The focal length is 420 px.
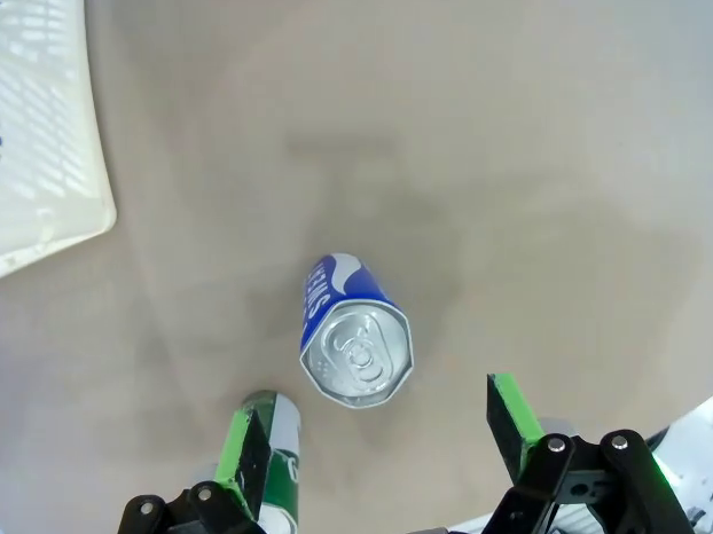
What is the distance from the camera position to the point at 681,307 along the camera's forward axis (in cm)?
38.7

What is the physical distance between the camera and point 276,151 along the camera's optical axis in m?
0.28

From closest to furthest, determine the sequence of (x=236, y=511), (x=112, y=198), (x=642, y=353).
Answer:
(x=236, y=511) < (x=112, y=198) < (x=642, y=353)

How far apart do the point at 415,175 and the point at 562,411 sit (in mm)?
277

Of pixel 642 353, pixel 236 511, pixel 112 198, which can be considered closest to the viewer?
pixel 236 511

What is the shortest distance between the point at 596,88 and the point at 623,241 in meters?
0.15

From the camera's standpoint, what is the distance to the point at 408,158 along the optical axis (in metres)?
0.30

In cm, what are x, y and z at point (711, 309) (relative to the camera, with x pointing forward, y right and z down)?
(40.3, 46.7, 5.4)

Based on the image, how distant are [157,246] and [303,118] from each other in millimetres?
140

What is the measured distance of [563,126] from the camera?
0.32m

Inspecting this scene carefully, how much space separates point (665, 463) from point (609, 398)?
0.957 ft

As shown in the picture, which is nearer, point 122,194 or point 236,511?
point 236,511

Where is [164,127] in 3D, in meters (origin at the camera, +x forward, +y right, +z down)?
(0.265, -0.137, -0.100)

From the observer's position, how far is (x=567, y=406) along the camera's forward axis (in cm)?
36.8

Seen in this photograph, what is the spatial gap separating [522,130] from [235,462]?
32.0cm

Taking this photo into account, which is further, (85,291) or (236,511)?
(85,291)

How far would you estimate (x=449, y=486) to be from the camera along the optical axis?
356 mm

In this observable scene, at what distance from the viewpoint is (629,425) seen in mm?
397

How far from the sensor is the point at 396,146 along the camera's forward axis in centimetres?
29.9

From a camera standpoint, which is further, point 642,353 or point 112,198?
point 642,353

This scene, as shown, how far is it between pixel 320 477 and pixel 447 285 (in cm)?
19.6

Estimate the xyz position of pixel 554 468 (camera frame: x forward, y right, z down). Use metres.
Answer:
(0.090, 0.051, 0.052)

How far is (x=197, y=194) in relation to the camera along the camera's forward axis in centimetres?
27.7
